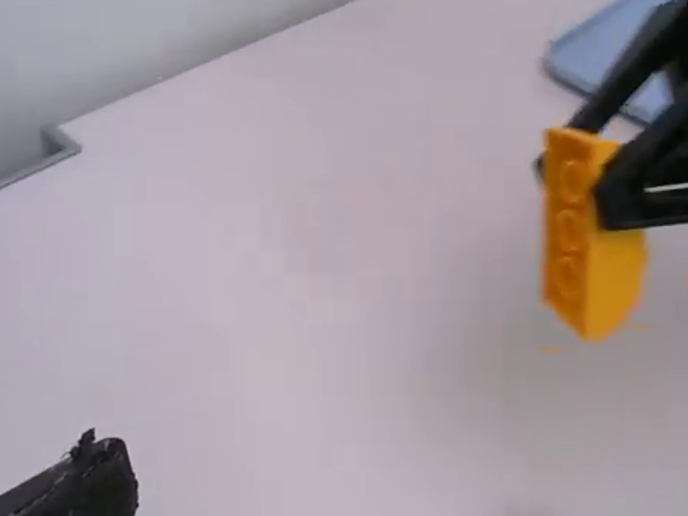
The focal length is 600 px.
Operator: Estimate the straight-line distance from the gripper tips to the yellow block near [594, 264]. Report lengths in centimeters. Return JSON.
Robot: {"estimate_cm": 10.5}
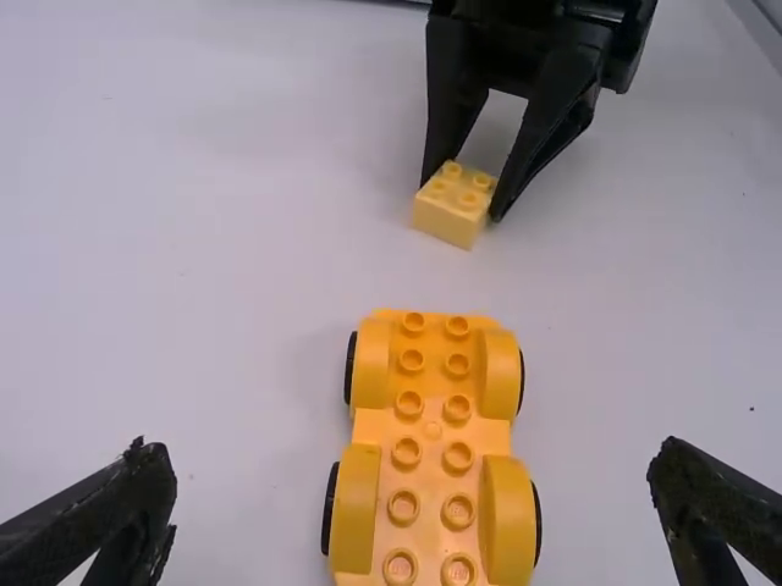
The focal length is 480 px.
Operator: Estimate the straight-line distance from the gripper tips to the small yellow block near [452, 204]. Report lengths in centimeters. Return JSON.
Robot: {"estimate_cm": 15.1}
